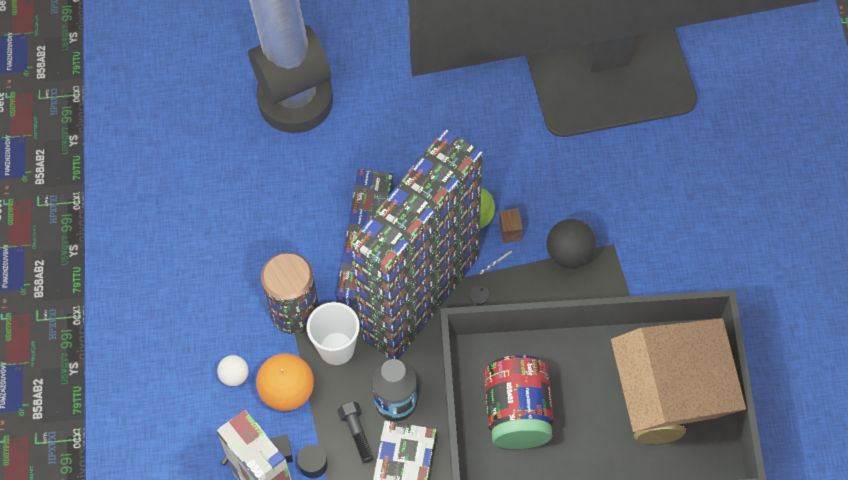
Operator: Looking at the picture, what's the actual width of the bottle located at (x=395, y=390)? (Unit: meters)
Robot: About 0.05 meters across.
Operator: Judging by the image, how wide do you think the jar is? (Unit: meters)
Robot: That'd be about 0.08 meters.
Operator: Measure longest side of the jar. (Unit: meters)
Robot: Around 0.12 meters, longest side.
